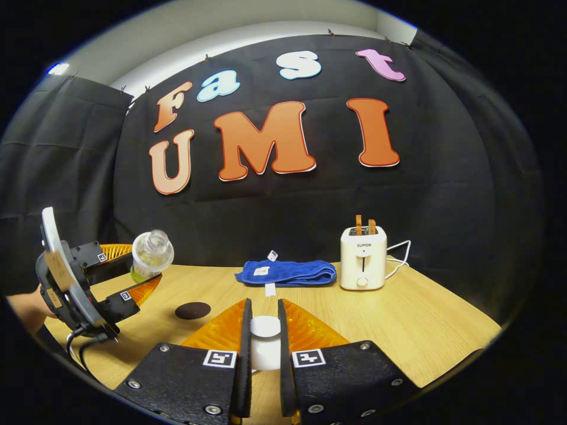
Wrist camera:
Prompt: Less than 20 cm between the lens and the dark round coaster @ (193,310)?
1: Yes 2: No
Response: 2

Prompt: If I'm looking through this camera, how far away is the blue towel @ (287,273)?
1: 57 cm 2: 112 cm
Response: 1

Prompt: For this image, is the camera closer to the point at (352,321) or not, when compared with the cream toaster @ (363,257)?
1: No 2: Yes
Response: 2

